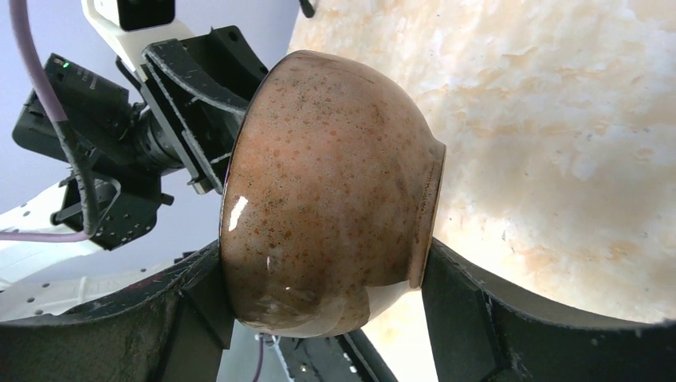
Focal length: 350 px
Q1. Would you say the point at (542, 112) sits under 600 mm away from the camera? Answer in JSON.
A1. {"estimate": true}

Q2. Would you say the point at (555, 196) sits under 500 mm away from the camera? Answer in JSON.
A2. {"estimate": true}

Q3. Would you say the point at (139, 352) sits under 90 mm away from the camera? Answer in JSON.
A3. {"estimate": true}

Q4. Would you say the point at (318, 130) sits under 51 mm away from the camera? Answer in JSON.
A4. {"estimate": false}

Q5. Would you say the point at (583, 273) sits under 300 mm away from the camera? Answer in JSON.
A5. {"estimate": true}

